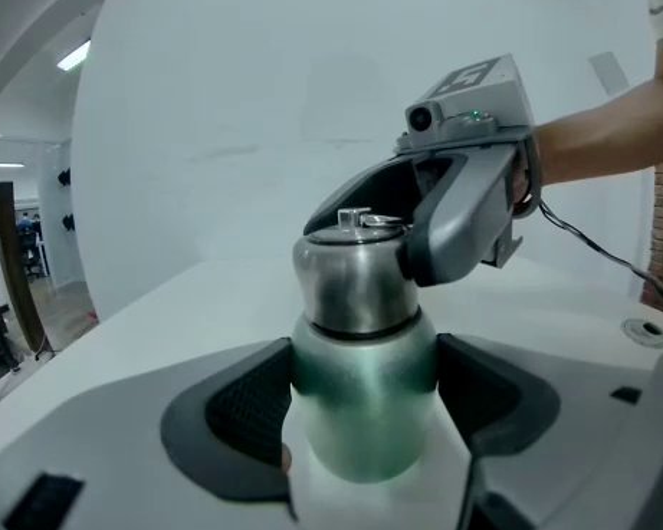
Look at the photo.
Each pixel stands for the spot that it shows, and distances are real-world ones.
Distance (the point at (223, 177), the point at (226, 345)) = 44.1 centimeters
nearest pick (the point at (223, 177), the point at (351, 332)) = the point at (351, 332)
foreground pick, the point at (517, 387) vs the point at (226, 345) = the point at (517, 387)
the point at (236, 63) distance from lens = 41.6 centimeters
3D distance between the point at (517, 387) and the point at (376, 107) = 60.5 centimeters
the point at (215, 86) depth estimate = 43.5 centimeters
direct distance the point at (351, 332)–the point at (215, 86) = 68.7 centimeters
